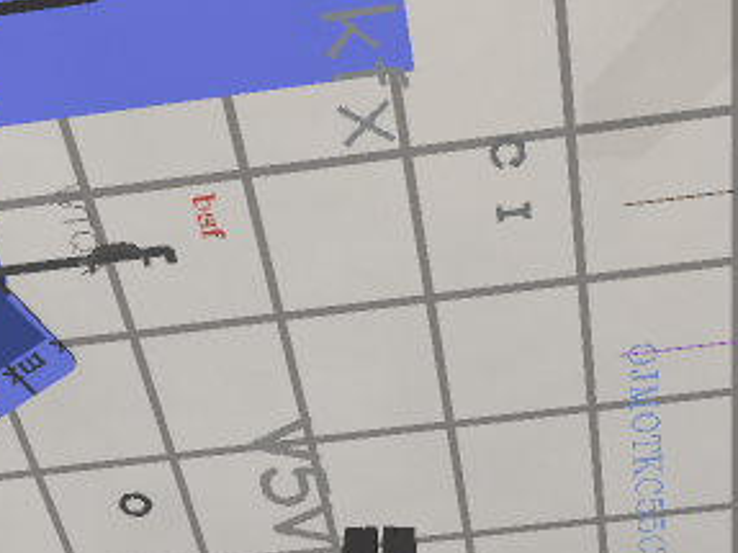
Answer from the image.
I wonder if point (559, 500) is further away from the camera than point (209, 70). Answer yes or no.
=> yes
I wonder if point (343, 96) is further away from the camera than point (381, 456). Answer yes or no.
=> no
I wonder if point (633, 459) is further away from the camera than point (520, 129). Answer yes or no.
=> yes
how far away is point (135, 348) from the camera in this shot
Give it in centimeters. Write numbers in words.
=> twenty-three centimetres
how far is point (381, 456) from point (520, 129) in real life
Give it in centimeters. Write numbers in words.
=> eight centimetres
